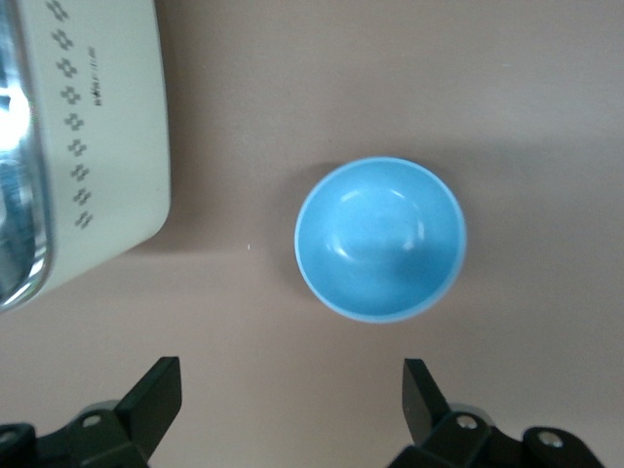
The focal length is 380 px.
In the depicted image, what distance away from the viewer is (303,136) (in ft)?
1.103

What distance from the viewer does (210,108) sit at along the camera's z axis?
0.332 metres

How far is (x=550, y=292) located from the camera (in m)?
0.362

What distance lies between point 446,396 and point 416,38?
34.5 centimetres

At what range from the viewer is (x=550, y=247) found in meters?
0.352

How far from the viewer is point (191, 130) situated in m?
0.337

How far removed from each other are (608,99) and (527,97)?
68 millimetres

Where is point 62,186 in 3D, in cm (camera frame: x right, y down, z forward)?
(-12.8, -2.6, 19.0)

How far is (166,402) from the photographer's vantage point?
0.137 metres

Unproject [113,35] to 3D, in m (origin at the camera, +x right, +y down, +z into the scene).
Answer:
(-0.125, -0.125, 0.232)

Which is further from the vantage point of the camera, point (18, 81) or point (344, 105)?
point (344, 105)

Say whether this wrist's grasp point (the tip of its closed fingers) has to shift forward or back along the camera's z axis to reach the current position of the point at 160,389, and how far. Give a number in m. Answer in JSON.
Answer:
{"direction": "back", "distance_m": 0.033}

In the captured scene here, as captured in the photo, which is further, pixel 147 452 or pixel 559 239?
pixel 559 239

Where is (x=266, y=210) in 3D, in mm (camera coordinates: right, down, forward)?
(-45, -26, 353)

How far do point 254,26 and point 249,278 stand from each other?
8.81 inches

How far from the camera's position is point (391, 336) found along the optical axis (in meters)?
0.379

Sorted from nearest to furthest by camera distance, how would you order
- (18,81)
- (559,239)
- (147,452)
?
(147,452) < (18,81) < (559,239)

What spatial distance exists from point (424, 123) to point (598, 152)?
0.156 metres

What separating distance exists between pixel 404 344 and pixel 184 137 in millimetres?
289

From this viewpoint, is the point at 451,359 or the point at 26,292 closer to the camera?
the point at 26,292

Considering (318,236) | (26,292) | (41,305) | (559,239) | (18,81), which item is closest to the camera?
(18,81)

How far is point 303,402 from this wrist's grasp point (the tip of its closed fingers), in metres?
0.258

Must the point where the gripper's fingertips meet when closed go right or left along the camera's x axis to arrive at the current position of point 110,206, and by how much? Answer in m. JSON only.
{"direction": "left", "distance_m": 0.116}

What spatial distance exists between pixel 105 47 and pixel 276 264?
0.218 m

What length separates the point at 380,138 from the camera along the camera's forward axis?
1.102 ft

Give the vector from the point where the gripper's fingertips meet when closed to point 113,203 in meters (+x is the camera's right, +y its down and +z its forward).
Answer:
(-0.116, -0.084, 0.072)

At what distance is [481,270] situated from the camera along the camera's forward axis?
0.360 m
